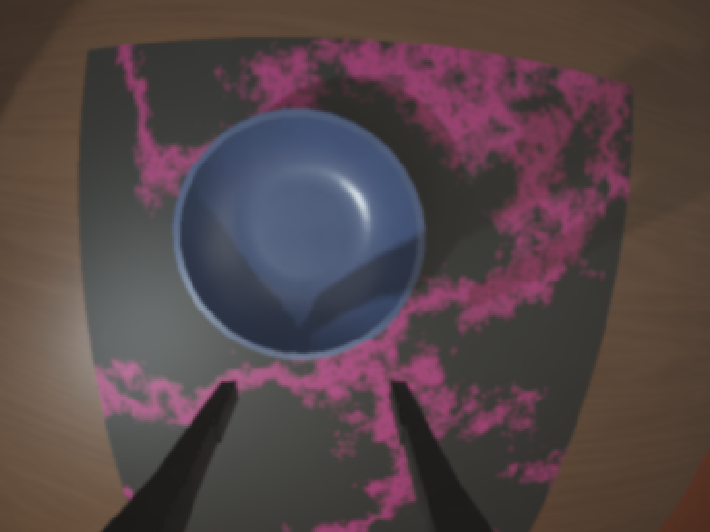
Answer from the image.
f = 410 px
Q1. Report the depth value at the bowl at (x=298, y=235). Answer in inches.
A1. Its depth is about 7.3 inches.

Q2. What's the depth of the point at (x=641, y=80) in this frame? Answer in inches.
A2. Close to 6.7 inches.

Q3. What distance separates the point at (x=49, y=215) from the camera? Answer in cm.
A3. 18.5 centimeters.

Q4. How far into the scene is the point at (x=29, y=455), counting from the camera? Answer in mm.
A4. I'd say 231 millimeters.

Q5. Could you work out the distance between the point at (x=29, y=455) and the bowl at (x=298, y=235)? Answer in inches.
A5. Approximately 11.7 inches.

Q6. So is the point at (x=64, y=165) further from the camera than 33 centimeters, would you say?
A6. no

